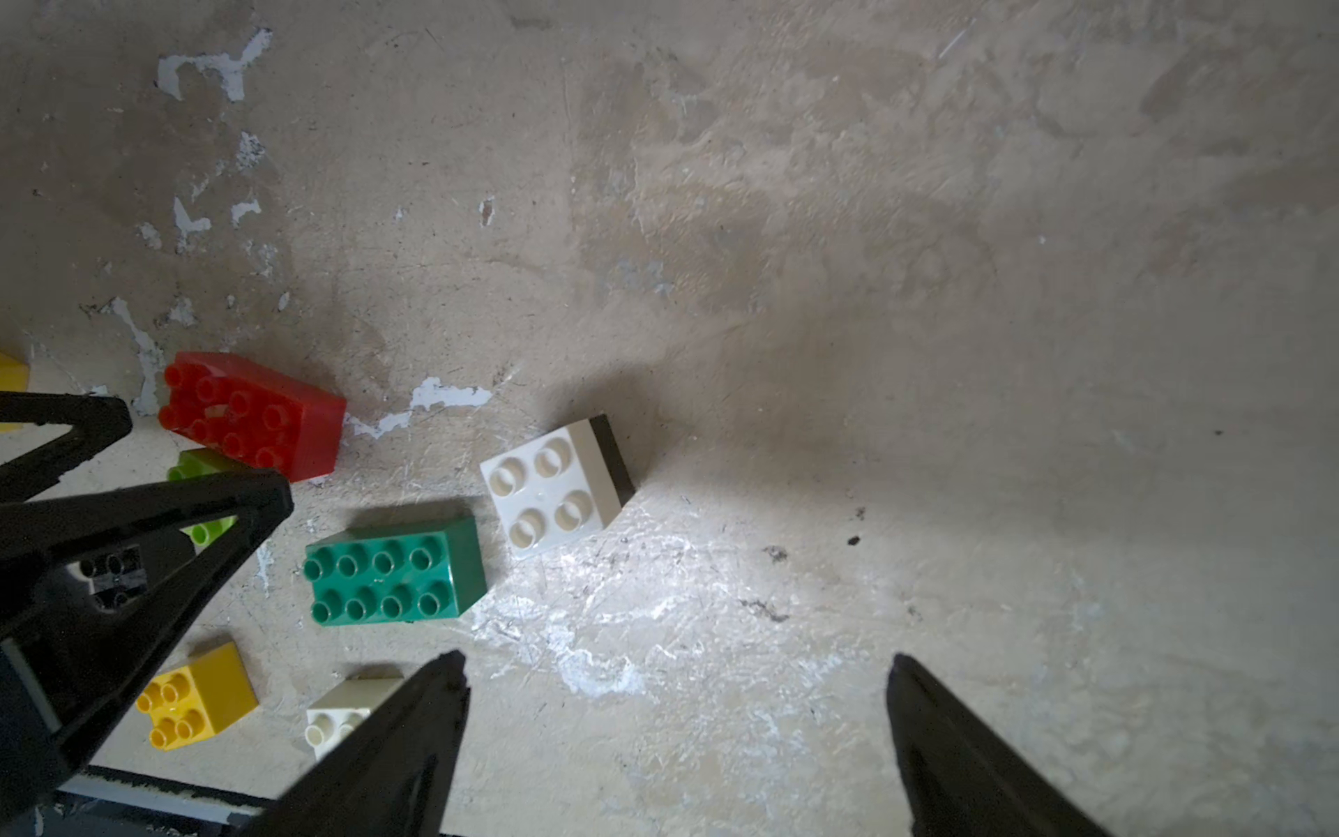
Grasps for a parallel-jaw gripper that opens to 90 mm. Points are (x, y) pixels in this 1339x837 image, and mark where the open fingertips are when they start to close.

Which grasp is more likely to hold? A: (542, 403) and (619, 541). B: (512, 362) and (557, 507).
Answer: A

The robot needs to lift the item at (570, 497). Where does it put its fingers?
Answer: [[557, 400], [590, 549]]

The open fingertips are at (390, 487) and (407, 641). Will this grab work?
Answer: Yes

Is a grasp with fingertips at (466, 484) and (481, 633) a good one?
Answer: Yes

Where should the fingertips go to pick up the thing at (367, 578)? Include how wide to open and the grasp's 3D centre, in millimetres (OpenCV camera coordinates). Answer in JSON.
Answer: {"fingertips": [[393, 497], [418, 632]], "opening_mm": 54, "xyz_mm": [-108, 57, 195]}

